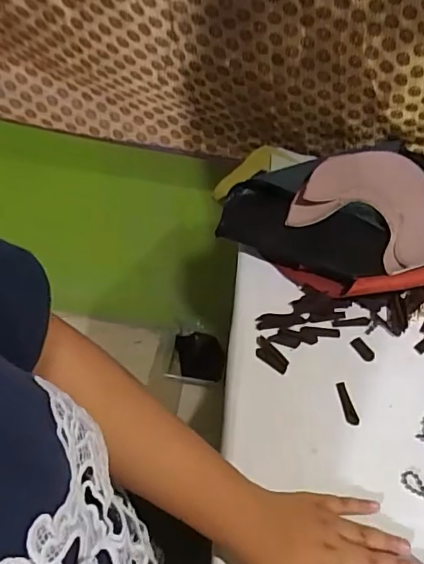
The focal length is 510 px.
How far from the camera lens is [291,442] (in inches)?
18.50

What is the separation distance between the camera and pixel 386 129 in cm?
65.5

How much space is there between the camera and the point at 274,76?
0.62 m

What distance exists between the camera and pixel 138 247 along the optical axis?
1110 millimetres

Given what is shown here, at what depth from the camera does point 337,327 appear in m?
0.53

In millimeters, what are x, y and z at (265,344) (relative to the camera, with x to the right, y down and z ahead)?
(56, 65, 523)

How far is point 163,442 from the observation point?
37.7 cm

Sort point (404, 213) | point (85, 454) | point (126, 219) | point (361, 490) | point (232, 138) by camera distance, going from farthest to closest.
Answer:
point (126, 219) > point (232, 138) > point (404, 213) > point (361, 490) > point (85, 454)

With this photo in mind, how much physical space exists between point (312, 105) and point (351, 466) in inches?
17.04

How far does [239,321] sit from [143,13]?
37.3 centimetres

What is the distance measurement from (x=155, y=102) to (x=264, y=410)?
18.62 inches

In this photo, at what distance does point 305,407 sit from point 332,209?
0.23m

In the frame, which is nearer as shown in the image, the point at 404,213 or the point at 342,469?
the point at 342,469

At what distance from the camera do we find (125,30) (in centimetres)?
62.4

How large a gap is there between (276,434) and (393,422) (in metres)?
0.11

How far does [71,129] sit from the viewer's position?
2.624 feet

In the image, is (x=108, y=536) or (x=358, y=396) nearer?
(x=108, y=536)

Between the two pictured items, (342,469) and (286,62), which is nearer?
(342,469)

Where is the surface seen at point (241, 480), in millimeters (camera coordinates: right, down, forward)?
(24, 157, 401)

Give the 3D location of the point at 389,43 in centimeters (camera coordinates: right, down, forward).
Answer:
(19.8, -26.5, 55.3)

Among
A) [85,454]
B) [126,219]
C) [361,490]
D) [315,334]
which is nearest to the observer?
[85,454]

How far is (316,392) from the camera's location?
1.617 feet

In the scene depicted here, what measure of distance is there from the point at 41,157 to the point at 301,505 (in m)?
0.74
